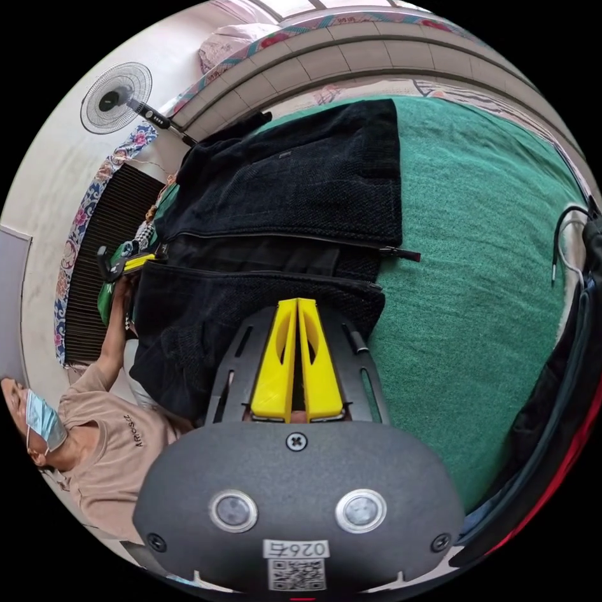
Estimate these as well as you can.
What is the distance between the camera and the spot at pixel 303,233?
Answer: About 205 millimeters
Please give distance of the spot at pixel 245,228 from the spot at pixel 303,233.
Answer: About 116 millimeters
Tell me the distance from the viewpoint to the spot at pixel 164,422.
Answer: About 348 millimeters
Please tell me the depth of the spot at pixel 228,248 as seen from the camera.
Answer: About 294 millimeters
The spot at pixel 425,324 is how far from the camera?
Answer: About 145 millimeters
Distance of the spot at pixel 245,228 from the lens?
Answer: About 267 millimeters
